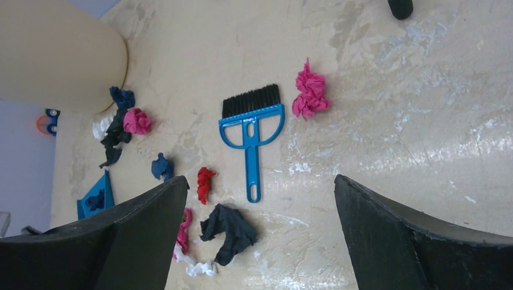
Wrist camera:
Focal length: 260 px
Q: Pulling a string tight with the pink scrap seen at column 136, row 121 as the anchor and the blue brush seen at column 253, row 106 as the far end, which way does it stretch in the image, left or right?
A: right
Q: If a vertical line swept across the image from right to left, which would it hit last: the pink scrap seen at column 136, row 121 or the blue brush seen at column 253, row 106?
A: the pink scrap
